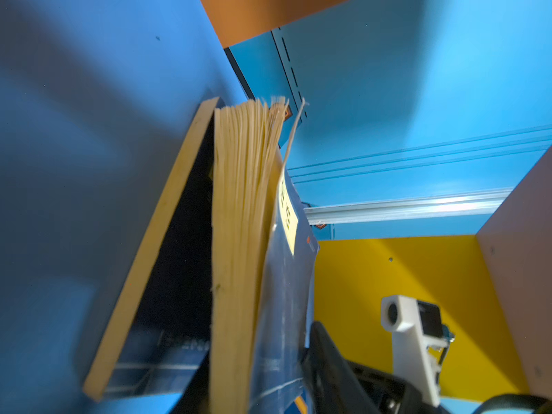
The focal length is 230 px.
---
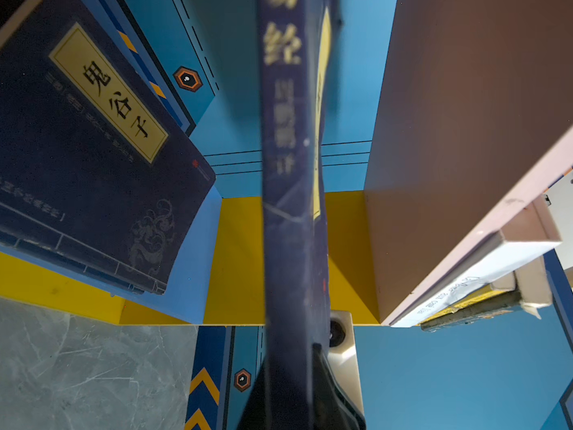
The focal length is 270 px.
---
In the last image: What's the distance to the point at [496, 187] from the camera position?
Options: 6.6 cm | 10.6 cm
10.6 cm
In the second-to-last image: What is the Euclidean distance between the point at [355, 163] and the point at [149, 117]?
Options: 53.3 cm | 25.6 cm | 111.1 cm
53.3 cm
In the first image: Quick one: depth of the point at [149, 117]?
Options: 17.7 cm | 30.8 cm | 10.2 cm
10.2 cm
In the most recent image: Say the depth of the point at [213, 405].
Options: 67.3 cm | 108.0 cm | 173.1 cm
67.3 cm
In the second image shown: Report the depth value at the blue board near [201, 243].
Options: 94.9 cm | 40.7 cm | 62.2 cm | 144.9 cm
40.7 cm
